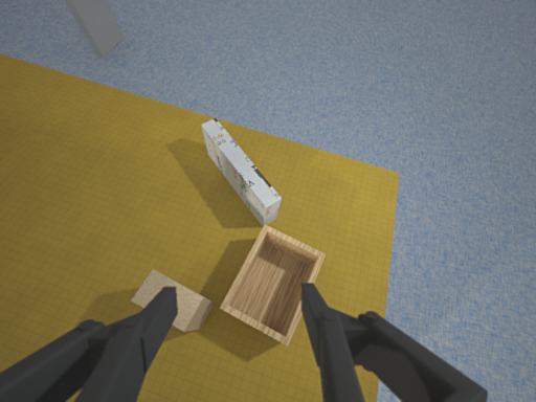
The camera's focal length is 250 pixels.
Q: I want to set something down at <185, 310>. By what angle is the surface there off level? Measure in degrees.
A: 0
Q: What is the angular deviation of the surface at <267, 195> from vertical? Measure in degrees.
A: 90
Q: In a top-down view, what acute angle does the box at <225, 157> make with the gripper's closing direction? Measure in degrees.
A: 55
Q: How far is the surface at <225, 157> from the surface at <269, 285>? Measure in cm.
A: 23.8
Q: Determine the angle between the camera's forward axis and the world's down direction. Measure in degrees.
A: 26
